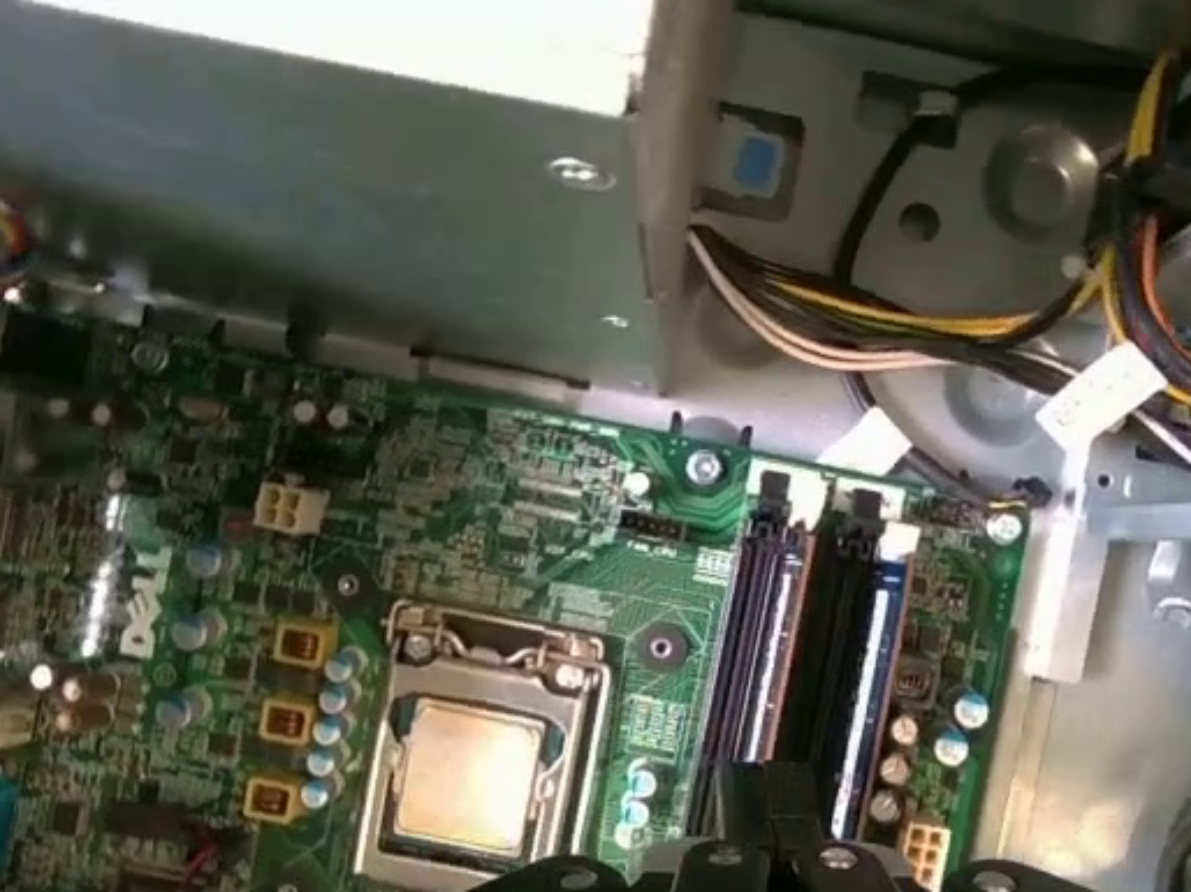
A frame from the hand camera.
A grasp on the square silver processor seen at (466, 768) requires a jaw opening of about 1.2 inches.
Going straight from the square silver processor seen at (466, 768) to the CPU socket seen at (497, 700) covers 0.7 inches.
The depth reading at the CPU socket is 8.3 inches.
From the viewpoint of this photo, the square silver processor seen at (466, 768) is 8.3 inches away.
